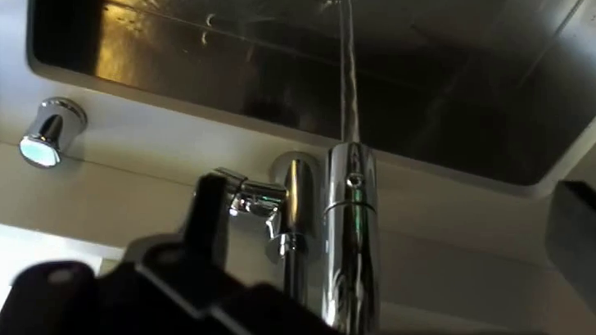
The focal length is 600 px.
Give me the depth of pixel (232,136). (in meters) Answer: 0.608
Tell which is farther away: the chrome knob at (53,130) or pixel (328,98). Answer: pixel (328,98)
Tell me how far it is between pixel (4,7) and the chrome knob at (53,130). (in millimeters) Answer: 116
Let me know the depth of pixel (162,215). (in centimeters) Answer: 62.0
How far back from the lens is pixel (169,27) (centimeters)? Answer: 69.8
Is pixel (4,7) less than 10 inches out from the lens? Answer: No.
